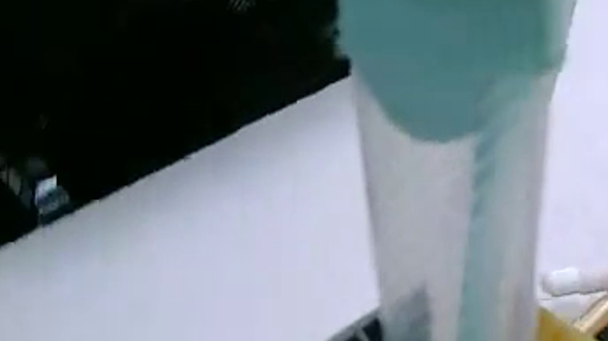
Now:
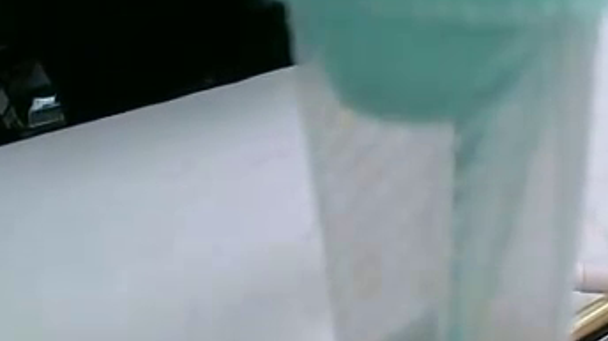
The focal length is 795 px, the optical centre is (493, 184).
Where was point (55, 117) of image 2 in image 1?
[62, 200]
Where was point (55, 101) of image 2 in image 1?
[57, 184]
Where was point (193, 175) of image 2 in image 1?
[196, 244]
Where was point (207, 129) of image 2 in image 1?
[202, 195]
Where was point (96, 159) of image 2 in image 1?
[101, 245]
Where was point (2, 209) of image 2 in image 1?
[21, 311]
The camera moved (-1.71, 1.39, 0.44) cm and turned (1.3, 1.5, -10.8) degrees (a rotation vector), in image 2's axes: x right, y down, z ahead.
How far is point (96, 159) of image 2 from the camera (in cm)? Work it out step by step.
In image 1: (101, 245)
Lens distortion: small
With the camera's turn undone = (101, 245) rotated by (-1.3, -1.5, 10.8) degrees = (68, 186)
Parallax in x = 68 - 96 = -28 px
Pixels from centre = 68 - 493 = -425 px
Depth = (focal length × move right - pixels from centre × move ahead) / parallax = (795 × (-1.71) - (-425) × 0.44) / (-28) = (-1359.45 - (-187)) / (-28) = -1172.45 / (-28) = 41.9 cm
